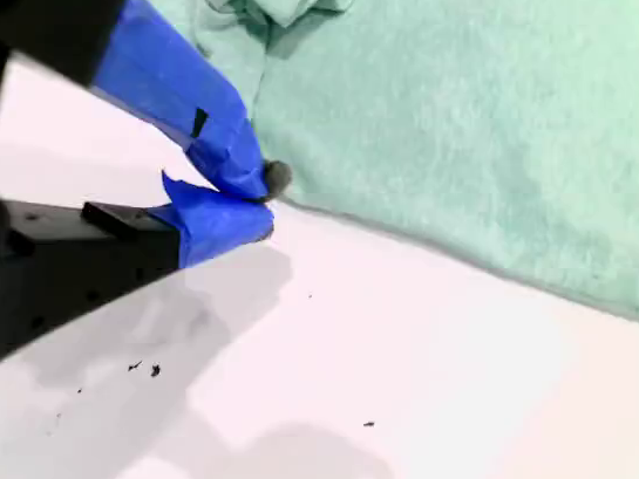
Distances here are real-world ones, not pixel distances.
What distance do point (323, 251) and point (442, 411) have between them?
0.065 metres

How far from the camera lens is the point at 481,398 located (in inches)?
5.96

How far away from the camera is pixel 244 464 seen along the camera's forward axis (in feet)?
0.503

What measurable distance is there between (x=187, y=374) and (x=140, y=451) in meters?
0.026

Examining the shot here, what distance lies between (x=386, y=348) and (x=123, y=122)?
5.22 inches

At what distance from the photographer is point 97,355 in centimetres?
16.6

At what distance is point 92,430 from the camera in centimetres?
16.0

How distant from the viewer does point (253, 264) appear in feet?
0.561

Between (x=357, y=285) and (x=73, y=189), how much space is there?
10.9 centimetres

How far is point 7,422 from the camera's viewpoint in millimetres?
162

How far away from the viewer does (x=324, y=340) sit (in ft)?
0.529

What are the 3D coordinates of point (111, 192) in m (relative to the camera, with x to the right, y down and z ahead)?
(-0.075, -0.019, 0.183)

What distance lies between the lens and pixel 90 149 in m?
0.189

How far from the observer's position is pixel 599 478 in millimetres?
143

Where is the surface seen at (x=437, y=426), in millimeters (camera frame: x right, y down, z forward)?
(34, 60, 150)

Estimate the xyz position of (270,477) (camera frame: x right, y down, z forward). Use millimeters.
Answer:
(-14, 75, 152)

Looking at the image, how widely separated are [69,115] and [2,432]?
121mm
